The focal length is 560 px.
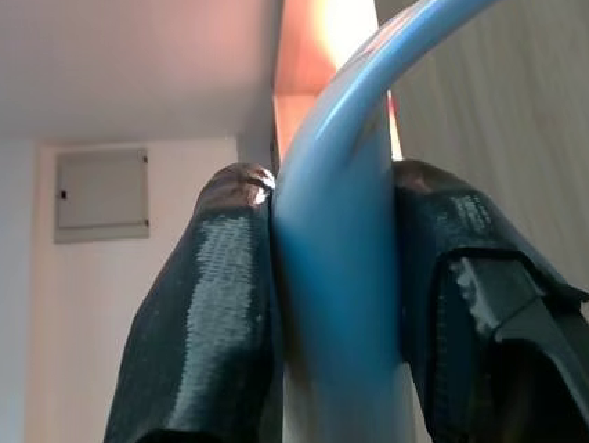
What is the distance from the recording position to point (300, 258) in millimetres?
76

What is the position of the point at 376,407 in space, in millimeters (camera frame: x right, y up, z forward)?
(12, -28, 87)

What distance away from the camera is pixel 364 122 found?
0.241ft

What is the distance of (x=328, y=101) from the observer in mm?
74

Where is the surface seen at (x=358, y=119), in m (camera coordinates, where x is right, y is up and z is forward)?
(0.008, 0.013, 0.073)

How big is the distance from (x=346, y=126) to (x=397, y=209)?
1.5 cm

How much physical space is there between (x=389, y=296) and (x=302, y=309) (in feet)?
0.04

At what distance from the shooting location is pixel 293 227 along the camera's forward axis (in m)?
0.07

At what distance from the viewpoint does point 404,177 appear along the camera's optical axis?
0.08 metres

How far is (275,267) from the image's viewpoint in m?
0.08

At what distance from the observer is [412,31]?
73 millimetres

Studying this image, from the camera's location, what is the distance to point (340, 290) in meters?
0.08

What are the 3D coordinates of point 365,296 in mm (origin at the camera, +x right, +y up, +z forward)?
(10, -10, 79)

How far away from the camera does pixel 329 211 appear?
74mm
